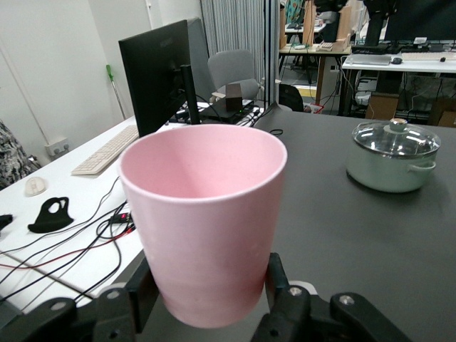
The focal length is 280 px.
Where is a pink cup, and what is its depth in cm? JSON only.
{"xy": [203, 183], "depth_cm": 15.6}
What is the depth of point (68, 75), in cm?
217.1
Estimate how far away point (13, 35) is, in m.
1.81
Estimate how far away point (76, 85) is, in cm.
224.4
